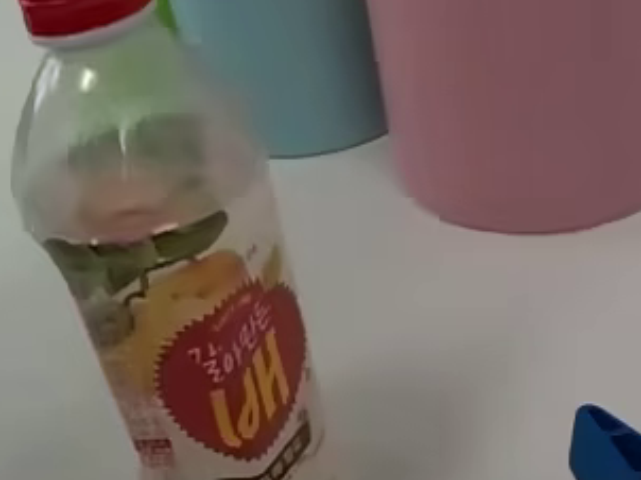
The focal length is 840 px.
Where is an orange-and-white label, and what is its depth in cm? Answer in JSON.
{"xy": [175, 283], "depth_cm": 21.1}
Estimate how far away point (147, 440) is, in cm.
24.6
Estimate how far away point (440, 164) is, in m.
0.417
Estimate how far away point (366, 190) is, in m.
0.475
